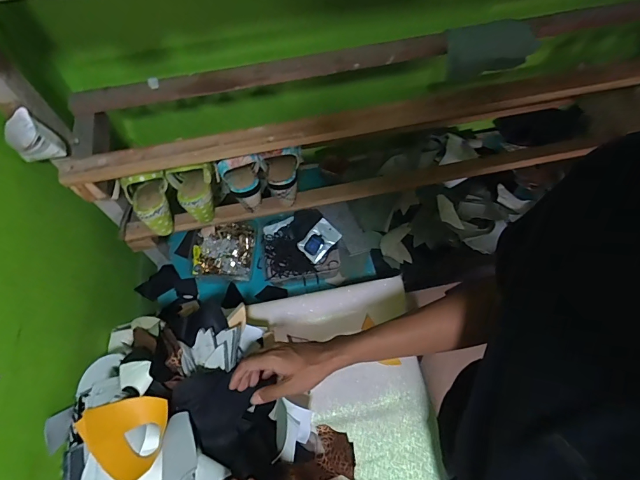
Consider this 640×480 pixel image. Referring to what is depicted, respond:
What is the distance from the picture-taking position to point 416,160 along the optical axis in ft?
3.55

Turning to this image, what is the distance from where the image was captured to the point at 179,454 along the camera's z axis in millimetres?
537

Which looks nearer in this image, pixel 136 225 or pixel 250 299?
pixel 136 225

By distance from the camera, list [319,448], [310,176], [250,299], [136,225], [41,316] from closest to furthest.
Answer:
1. [41,316]
2. [319,448]
3. [136,225]
4. [250,299]
5. [310,176]

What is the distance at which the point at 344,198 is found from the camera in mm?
795

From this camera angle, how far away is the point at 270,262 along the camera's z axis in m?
0.94

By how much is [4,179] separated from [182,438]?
47.5 centimetres

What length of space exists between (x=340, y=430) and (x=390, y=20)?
864 mm

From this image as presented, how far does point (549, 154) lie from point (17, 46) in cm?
102.6

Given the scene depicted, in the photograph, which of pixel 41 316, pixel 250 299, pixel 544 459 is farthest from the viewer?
pixel 250 299

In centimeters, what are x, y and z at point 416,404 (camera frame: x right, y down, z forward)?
(18.3, 31.0, 70.1)

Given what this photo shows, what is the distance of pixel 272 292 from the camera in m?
0.96

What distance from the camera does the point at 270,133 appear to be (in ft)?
2.02

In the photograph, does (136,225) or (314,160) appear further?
(314,160)

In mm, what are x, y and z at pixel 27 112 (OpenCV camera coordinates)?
(-424, -185, 539)

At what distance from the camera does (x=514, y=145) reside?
1140mm

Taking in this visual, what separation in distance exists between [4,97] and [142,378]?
0.45 m

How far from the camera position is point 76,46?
74.1cm

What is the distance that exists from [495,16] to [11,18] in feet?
2.98

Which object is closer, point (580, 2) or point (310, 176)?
point (580, 2)

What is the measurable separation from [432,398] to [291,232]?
514 mm

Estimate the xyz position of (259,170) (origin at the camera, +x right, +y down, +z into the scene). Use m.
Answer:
(-0.120, -0.139, 0.738)

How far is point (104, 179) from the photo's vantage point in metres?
0.61
